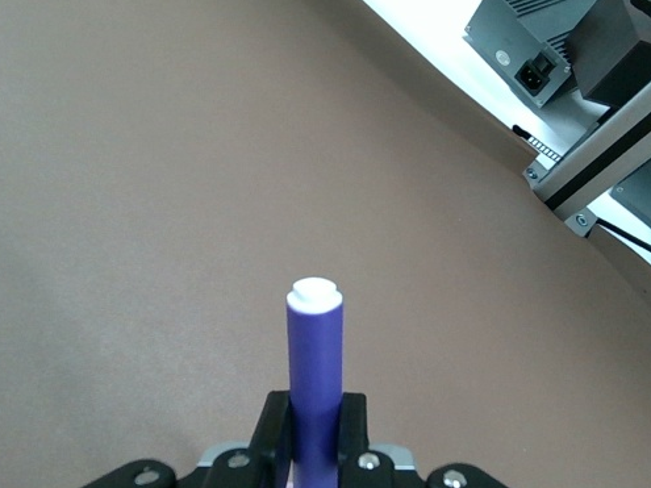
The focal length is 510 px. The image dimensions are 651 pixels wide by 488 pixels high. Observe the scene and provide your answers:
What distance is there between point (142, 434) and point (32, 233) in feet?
0.441

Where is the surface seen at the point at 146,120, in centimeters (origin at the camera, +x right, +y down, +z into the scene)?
(-12.6, -8.8, 36.3)

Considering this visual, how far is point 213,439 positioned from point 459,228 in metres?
0.234

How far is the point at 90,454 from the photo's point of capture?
0.261 metres

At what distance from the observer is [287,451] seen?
0.478ft

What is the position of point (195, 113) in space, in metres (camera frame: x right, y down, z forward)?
(-0.096, -0.096, 0.377)

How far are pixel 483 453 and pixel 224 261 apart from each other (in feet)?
0.665

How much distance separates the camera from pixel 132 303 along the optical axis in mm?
301

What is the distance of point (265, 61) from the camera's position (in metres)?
0.421

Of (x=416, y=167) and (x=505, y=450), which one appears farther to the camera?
(x=416, y=167)

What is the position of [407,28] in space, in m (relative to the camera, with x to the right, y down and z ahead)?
(0.082, -0.217, 0.504)

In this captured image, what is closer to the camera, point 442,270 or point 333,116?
point 442,270

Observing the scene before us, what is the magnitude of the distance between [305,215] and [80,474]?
7.92 inches

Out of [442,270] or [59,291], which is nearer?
[59,291]

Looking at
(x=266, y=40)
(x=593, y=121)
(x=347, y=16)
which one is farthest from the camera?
(x=593, y=121)

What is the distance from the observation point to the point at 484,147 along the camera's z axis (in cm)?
44.3

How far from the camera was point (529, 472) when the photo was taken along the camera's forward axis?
31.8cm

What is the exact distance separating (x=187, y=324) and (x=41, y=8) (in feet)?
0.887

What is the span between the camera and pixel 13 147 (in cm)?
32.6

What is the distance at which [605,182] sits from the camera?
1.238ft

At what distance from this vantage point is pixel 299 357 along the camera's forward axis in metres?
0.140

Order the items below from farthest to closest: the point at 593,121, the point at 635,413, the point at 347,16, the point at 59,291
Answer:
the point at 593,121, the point at 347,16, the point at 635,413, the point at 59,291

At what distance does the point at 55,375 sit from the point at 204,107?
20.9 centimetres
